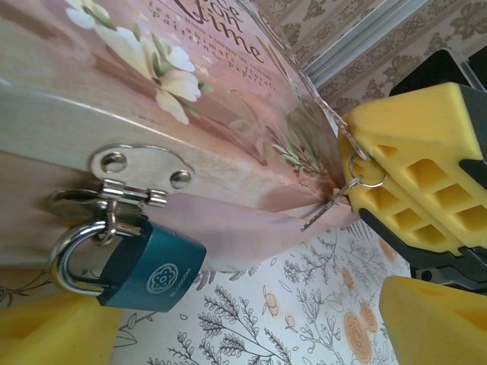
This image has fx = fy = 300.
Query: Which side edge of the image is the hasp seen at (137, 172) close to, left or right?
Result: left
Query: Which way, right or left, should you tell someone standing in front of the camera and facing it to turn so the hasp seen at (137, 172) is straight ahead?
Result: right
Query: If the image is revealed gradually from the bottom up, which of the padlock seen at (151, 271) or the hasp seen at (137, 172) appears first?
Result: the padlock
